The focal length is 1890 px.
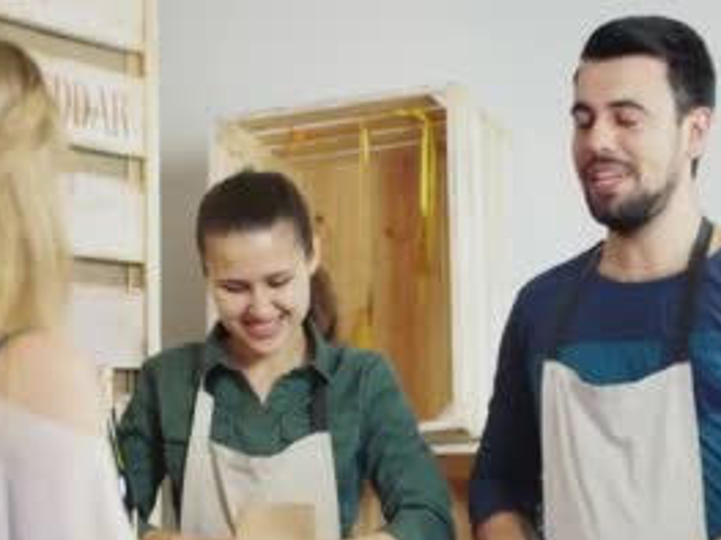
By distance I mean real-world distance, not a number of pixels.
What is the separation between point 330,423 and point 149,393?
357 mm

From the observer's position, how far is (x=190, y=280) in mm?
5494

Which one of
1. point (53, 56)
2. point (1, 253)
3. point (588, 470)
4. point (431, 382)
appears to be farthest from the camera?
point (431, 382)

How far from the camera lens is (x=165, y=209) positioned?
18.0 feet

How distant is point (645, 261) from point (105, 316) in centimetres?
131

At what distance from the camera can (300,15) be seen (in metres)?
5.48

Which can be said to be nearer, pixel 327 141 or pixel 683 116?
pixel 683 116

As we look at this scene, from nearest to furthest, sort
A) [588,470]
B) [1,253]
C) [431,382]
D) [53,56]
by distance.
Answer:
[1,253]
[588,470]
[53,56]
[431,382]

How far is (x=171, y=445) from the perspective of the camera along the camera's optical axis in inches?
127

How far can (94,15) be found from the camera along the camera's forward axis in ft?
12.5

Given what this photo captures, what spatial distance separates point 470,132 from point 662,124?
175 cm

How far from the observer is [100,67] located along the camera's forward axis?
3847 mm

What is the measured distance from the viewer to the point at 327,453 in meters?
3.12

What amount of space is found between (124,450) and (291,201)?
0.56 metres

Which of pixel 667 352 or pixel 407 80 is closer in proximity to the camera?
pixel 667 352

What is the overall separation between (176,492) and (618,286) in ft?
2.85

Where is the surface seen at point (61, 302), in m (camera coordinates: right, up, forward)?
(-0.26, -0.03, 1.65)

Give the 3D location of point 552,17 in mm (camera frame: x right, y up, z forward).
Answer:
(507, 667, 5064)

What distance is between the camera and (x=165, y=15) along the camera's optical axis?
18.6ft

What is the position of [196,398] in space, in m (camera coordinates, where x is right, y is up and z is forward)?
(-0.28, -0.22, 3.23)

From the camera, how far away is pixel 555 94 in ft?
16.5

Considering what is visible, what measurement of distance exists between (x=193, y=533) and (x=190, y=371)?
0.28 metres
